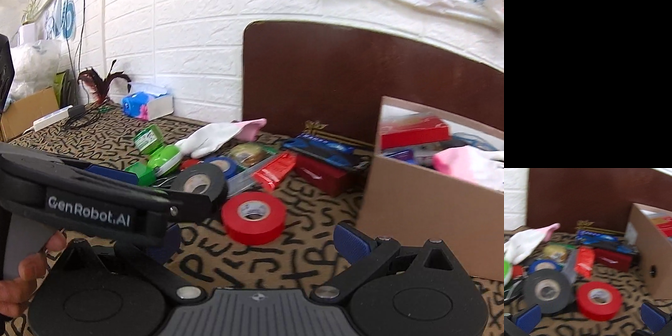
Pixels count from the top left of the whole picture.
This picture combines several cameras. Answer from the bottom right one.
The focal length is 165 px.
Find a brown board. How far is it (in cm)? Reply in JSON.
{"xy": [596, 199], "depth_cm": 45.0}
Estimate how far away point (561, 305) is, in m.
0.238
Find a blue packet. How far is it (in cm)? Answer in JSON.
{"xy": [596, 237], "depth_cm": 40.8}
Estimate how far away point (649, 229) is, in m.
0.346
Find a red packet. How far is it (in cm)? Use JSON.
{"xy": [585, 257], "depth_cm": 35.6}
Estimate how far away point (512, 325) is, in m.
0.082
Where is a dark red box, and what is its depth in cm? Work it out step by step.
Pixel: (613, 259)
Edge pixels: (594, 256), (631, 264)
Apparent size = sqrt((631 - 594)**2 + (264 - 256)**2) = 38 px
True size ~ 8.5 cm
Distance from the camera = focal length * true size / apparent size = 165 * 8.5 / 38 = 36.9 cm
